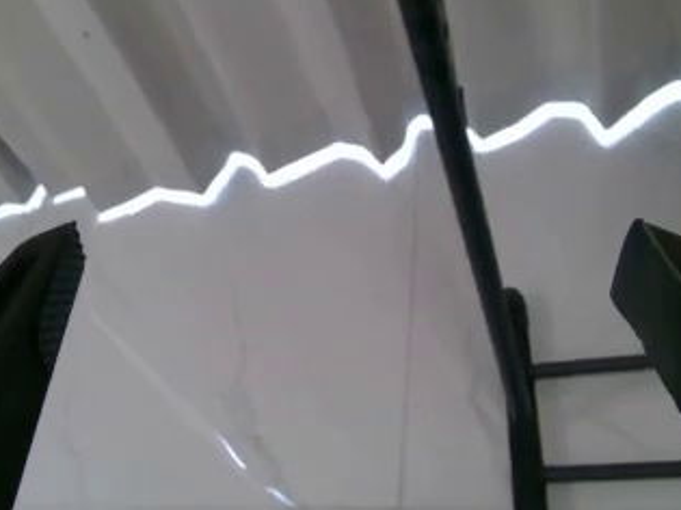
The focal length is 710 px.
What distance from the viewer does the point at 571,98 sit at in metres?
1.13

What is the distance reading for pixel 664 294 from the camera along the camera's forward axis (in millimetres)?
204

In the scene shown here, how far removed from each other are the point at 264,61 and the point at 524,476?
2.375 feet

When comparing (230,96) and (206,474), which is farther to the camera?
(230,96)

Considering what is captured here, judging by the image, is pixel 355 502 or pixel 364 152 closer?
pixel 355 502

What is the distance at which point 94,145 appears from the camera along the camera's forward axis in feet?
4.09

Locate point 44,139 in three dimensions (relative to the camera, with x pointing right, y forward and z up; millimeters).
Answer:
(-543, 1249, 211)

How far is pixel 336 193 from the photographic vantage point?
116.4cm

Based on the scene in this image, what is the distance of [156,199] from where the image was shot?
50.29 inches

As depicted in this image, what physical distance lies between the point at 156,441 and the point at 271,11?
0.65m

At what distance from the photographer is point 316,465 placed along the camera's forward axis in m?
0.88

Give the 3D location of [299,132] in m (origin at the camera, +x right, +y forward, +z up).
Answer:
(-0.074, 1.215, 0.210)

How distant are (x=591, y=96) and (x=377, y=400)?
1.912 feet

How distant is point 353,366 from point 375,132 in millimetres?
410

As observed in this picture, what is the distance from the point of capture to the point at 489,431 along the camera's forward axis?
33.73 inches

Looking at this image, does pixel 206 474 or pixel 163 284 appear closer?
pixel 206 474

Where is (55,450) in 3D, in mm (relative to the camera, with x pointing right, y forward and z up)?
(-413, 981, -284)

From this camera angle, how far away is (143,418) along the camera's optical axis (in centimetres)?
98.2

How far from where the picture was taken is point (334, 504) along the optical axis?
0.84 metres

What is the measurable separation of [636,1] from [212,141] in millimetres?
699

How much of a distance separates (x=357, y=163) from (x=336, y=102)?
4.15 inches
